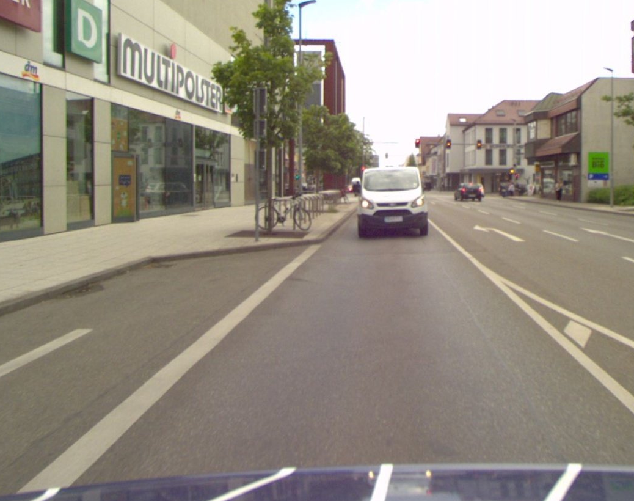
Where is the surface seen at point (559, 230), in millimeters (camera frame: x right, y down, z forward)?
(7844, -656, 16980)

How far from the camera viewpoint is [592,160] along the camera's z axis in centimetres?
3708

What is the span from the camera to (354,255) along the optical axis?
12528 millimetres

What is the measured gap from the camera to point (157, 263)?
11659 mm

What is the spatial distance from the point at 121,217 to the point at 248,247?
615cm

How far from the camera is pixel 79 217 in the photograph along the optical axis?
16.1 meters

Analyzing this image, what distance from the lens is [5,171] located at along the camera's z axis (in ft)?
42.7

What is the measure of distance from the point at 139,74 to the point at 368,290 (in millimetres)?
13306

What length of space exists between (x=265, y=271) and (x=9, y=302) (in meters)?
4.02

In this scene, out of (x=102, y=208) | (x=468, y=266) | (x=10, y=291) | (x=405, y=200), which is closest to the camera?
(x=10, y=291)

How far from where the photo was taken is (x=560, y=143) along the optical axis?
39.1m

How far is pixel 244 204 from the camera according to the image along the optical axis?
104 feet

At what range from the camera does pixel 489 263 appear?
10156 mm

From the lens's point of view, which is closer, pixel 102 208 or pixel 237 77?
pixel 237 77

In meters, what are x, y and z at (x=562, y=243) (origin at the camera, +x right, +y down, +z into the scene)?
(6.22, -0.18, 13.33)

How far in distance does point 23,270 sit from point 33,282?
119 centimetres

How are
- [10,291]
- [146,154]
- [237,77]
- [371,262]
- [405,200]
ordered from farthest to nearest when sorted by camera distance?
[146,154] → [405,200] → [237,77] → [371,262] → [10,291]

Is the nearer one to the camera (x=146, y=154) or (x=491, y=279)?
(x=491, y=279)

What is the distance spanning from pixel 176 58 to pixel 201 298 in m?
15.4

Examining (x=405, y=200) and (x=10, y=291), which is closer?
(x=10, y=291)

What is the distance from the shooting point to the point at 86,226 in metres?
16.2

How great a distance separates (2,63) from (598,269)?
12.9 m

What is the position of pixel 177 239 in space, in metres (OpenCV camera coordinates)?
(-3.42, -0.35, 14.87)
